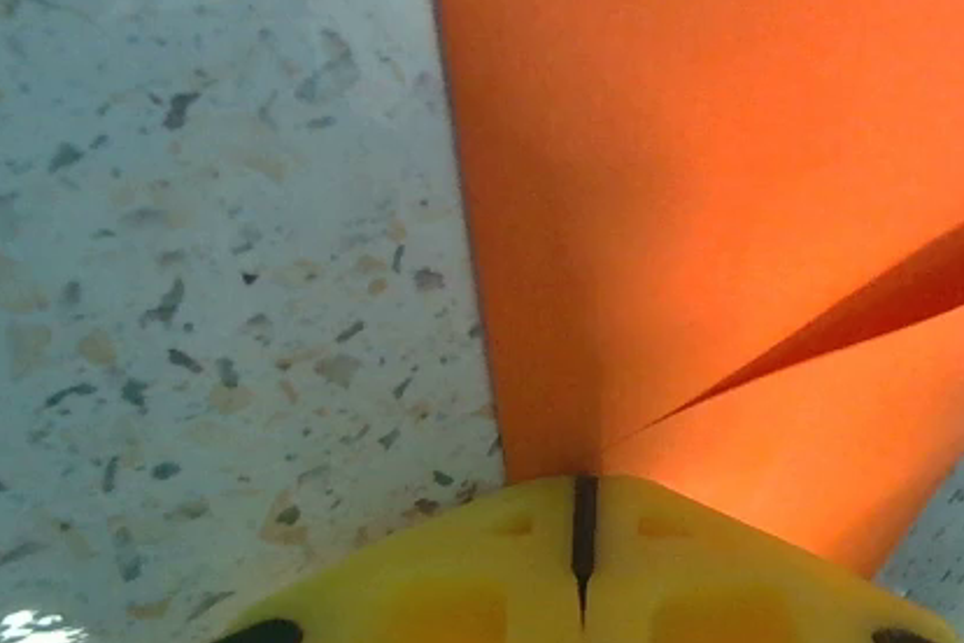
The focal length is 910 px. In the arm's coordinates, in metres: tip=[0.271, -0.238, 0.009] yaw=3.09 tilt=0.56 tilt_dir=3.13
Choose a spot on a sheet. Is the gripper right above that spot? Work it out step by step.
Sheet: at (809, 26)
Going straight down, the gripper lands at: (575, 511)
Offset right in the image ≈ 0.025 m
Offset up in the image ≈ 0.048 m
Image right, in the arm's axes = (cos(yaw), sin(yaw)) = (cos(3.09), sin(3.09)) = (-0.999, 0.052)
Image up, in the arm's axes = (-sin(yaw), cos(yaw)) = (-0.052, -0.999)
Move = offset right × image right + offset up × image up = 0.025 × (-0.999, 0.052) + 0.048 × (-0.052, -0.999) = (-0.027, -0.047) m
Goal = tip + move = (0.271, -0.238) + (-0.027, -0.047) = (0.244, -0.285) m
Distance to move = √((-0.027)² + (-0.047)²) = 0.054 m
Lined up (within 0.02 m)? 0.054 ≥ 0.02, so no
